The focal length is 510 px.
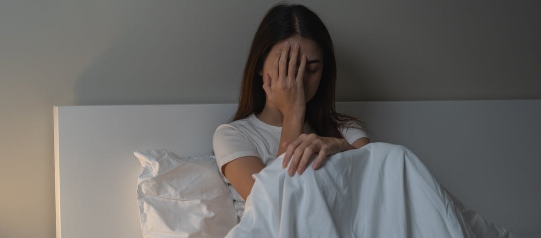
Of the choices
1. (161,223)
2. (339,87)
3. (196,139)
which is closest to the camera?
(161,223)

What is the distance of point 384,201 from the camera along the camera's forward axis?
1.19 meters

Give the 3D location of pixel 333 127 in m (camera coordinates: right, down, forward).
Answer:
(0.22, 0.03, 1.74)

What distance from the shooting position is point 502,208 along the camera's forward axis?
214 cm

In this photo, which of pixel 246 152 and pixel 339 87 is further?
pixel 339 87

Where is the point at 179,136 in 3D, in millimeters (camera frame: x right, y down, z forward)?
(-297, 57, 1653)

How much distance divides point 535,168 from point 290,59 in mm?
1361

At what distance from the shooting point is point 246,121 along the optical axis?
1.66m

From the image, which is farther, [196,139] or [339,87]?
[339,87]

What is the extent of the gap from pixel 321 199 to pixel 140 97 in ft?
2.85

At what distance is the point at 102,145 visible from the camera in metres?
1.55

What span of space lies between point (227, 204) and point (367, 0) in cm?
106

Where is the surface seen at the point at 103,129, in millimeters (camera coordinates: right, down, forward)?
(-512, 32, 1551)

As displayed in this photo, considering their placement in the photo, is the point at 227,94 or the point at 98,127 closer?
the point at 98,127

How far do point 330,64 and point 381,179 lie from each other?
567mm

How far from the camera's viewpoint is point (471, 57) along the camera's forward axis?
226cm

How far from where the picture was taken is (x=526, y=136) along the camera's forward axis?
7.16 ft

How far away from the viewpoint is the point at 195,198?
1.47m

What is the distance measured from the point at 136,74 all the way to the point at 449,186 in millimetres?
1304

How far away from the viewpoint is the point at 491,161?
213 cm

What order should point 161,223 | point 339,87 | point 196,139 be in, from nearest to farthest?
point 161,223 → point 196,139 → point 339,87

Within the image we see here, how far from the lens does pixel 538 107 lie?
221cm

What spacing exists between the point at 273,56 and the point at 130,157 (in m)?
0.55
